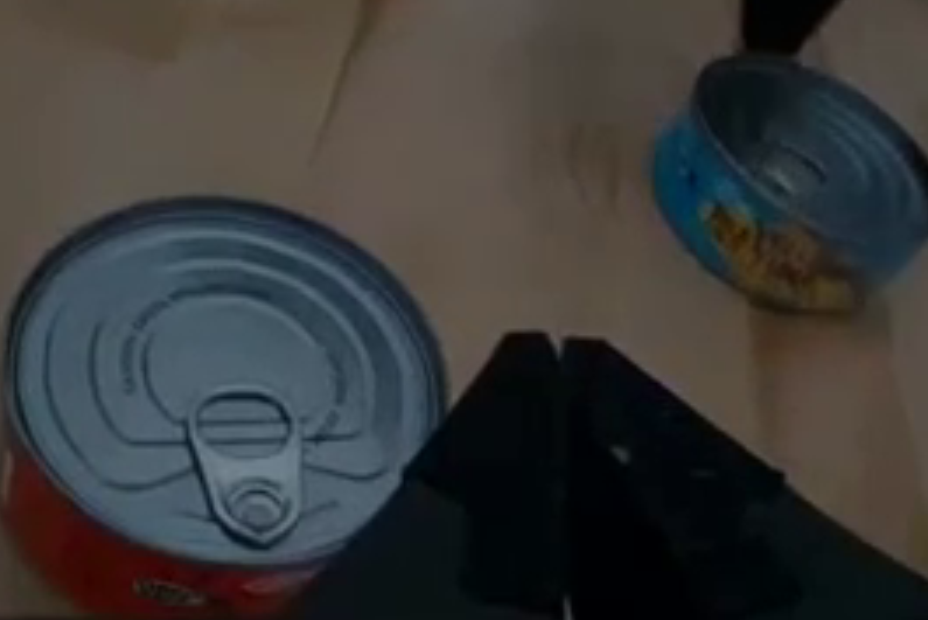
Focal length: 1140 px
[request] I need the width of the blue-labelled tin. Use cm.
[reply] 8.0 centimeters
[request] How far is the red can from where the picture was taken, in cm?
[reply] 21.3 centimeters
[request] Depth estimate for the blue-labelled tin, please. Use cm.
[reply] 33.2 centimeters
